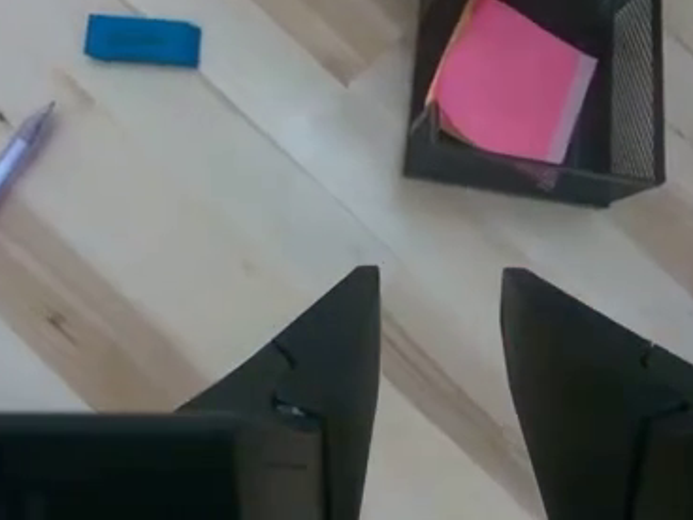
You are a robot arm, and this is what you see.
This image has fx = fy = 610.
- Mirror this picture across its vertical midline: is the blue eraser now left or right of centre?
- right
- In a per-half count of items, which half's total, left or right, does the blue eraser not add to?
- right
